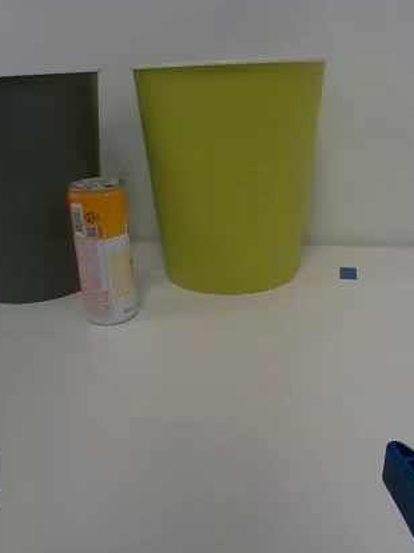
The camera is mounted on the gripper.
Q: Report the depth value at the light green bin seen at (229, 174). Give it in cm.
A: 50.8 cm
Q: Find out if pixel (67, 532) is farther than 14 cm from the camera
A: Yes
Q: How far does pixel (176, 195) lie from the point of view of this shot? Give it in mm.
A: 538 mm
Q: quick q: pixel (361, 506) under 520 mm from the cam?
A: Yes
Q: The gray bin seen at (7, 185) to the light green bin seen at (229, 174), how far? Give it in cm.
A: 21.4 cm
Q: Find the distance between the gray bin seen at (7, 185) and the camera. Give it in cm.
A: 50.5 cm
